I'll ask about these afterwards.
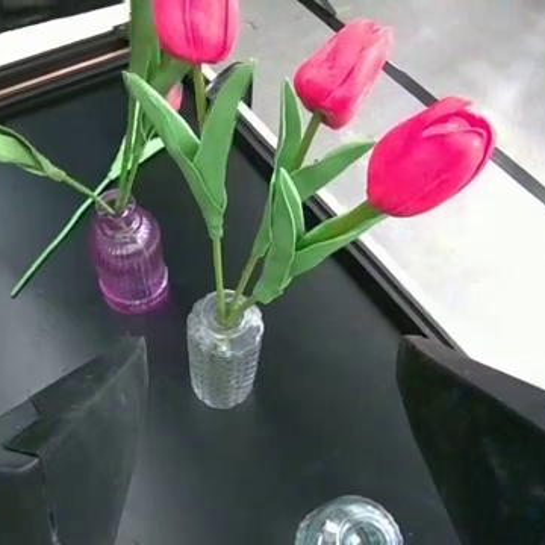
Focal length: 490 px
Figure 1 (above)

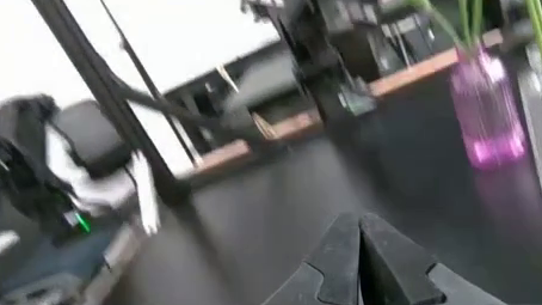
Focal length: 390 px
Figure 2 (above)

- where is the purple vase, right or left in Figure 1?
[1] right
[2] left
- 2
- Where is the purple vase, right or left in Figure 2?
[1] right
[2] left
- 1
